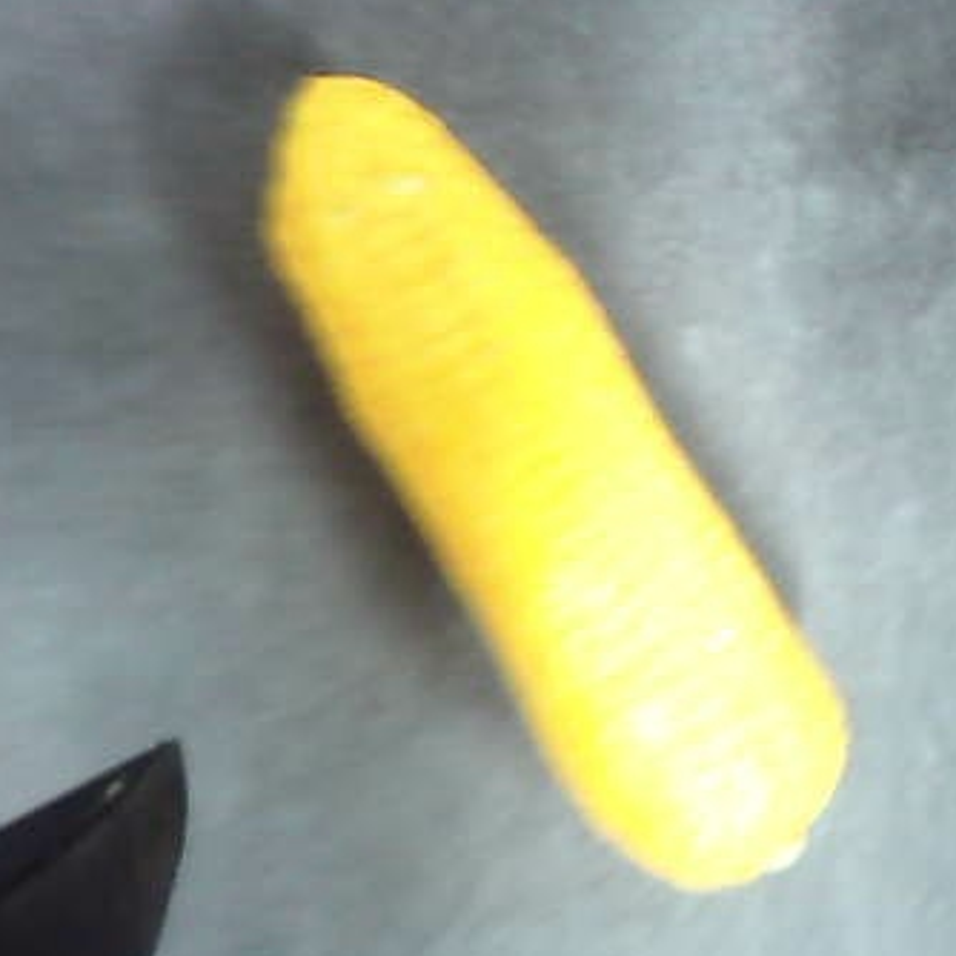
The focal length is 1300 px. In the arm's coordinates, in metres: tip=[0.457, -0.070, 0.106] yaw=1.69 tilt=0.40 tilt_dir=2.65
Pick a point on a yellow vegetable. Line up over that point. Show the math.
Yellow vegetable: at (679, 702)
Spot straight below the gripper: (522, 678)
Offset right in the image ≈ 0.023 m
Offset up in the image ≈ -0.004 m
Image right, in the arm's axes = (cos(yaw), sin(yaw)) = (cos(1.69), sin(1.69)) = (-0.119, 0.993)
Image up, in the arm's axes = (-sin(yaw), cos(yaw)) = (-0.993, -0.119)
Move = offset right · image right + offset up · image up = 0.023 · (-0.119, 0.993) + (-0.004) · (-0.993, -0.119) = (0.001, 0.023) m
Goal = tip + move = (0.457, -0.070) + (0.001, 0.023) = (0.458, -0.047) m
Length of the move = √(0.001² + 0.023²) = 0.023 m
Already lined up (within 0.02 m)? 0.023 ≥ 0.02, so no
